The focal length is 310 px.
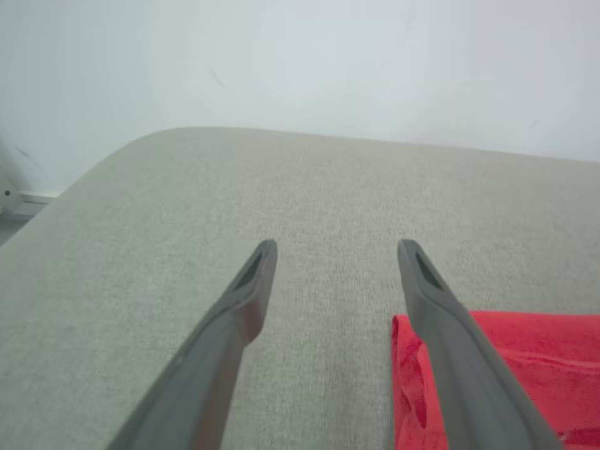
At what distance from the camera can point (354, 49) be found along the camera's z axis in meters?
0.468

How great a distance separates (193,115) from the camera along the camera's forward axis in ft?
1.904

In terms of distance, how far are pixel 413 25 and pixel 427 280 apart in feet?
1.614

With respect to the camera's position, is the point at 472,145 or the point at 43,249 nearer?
the point at 43,249

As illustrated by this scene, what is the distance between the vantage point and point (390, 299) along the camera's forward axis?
19.5 centimetres

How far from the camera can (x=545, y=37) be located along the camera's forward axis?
16.23 inches

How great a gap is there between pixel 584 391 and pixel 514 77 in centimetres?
50.0

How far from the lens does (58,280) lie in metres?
0.226

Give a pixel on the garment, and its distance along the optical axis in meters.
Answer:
(592, 362), 0.145 meters

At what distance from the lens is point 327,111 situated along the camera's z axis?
53.8 centimetres

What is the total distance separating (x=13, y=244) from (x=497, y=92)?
64.9cm

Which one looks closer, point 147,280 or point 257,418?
point 257,418

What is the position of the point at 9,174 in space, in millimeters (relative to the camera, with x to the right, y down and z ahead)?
(-662, -116, 736)

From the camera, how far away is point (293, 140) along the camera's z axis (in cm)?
38.1

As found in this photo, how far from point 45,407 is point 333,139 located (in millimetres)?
349

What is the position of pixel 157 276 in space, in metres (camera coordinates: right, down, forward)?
(-0.098, 0.035, 0.222)

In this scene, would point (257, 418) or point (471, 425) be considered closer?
point (471, 425)

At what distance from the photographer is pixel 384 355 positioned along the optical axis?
0.562 feet
